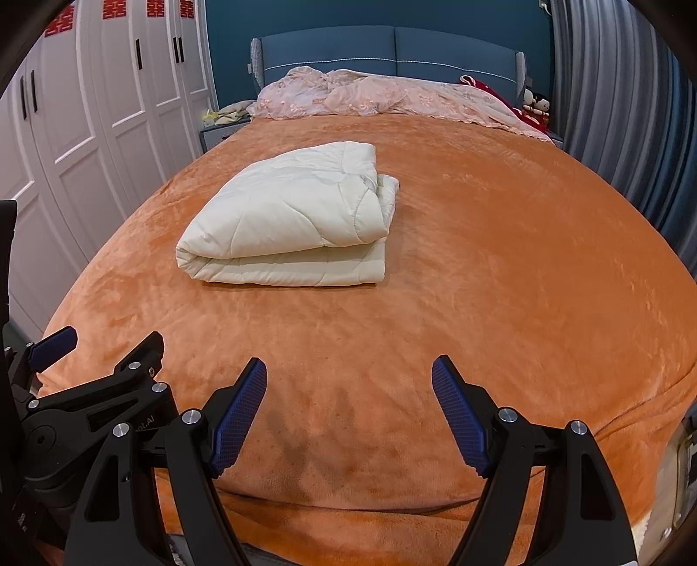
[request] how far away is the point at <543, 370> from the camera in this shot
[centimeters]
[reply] ~21.3 centimeters
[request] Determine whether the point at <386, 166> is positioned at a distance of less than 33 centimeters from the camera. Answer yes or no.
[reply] no
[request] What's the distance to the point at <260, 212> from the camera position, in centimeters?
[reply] ~25.6 centimeters
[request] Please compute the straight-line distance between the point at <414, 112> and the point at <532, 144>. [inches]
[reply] ~24.3 inches
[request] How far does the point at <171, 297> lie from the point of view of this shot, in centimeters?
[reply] ~30.9 centimeters
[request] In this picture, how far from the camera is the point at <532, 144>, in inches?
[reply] ~36.2 inches
